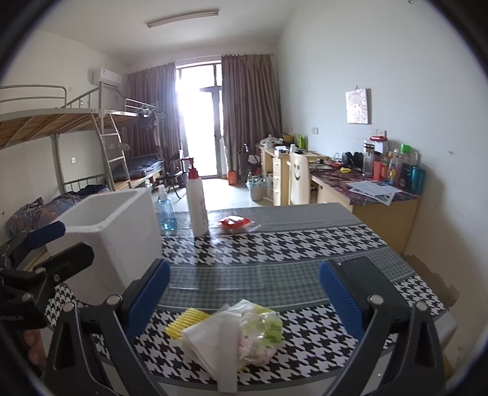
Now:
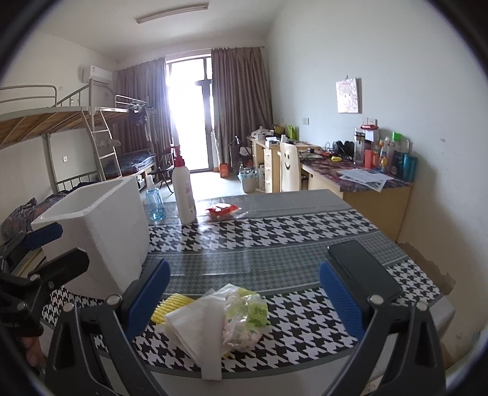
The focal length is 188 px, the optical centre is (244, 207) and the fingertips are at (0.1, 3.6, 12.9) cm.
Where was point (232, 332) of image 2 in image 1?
[249, 348]
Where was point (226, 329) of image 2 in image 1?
[243, 345]
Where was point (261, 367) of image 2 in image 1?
[275, 380]
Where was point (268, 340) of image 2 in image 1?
[281, 355]
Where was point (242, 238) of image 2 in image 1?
[255, 253]
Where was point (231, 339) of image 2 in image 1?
[248, 354]
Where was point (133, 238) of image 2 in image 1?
[146, 250]
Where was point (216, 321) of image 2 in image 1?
[232, 336]
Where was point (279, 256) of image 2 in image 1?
[292, 271]
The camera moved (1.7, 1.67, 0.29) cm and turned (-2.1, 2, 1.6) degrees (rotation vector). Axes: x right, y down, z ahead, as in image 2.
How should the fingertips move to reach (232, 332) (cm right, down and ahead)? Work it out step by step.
In image 1: (249, 348)
Lens distortion: too large to triangulate
Estimated depth ≈ 17.1 cm
Right of the camera ≈ -1.3 cm
Down from the camera ≈ 13.6 cm
Offset = (right, down, depth) - fingertips = (-1.3, 13.6, 17.1) - (0.1, 3.6, 12.9) = (-1.4, 10.0, 4.2) cm
Would closing now pinch that exact spot? no
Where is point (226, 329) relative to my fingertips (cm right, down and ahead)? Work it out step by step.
In image 1: (243, 345)
Lens distortion: too large to triangulate
Estimated depth ≈ 18.0 cm
Right of the camera ≈ -2.0 cm
Down from the camera ≈ 13.9 cm
Offset = (right, down, depth) - fingertips = (-2.0, 13.9, 18.0) - (0.1, 3.6, 12.9) = (-2.1, 10.3, 5.1) cm
Would closing now pinch that exact spot? no
